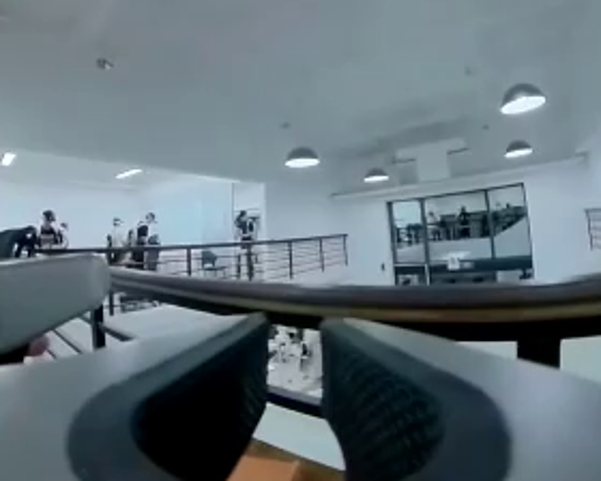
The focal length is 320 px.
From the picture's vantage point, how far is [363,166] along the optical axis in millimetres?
6740

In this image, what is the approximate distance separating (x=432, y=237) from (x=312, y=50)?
4915mm

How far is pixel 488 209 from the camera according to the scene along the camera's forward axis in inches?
244.94

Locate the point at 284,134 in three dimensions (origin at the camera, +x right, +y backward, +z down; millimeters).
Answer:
(-301, -5618, -1908)

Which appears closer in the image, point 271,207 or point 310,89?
point 310,89

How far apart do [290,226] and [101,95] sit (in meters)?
4.168

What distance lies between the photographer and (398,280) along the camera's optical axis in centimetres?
717.1

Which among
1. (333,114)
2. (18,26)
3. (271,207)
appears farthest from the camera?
(271,207)

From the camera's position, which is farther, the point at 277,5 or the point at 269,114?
the point at 269,114

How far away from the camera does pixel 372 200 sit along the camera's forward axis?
7.021 m

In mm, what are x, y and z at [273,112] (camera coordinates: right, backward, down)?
(-440, -4854, -2017)

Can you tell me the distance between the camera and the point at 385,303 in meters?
0.470

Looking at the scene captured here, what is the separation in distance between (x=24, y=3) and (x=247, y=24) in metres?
2.391

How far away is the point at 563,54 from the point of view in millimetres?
3161

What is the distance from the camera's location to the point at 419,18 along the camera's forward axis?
2805 millimetres

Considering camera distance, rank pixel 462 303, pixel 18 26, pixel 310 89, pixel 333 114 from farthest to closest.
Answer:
pixel 333 114 > pixel 310 89 > pixel 18 26 > pixel 462 303

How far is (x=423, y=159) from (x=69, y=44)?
5.945 meters

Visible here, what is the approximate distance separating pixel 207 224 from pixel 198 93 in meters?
2.919

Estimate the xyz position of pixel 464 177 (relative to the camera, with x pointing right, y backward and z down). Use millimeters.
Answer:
(3422, -6197, -1211)

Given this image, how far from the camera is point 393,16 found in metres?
2.800

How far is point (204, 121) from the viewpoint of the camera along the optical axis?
15.487 feet

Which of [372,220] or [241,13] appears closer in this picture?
[241,13]

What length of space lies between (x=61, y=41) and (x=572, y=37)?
6.242 m
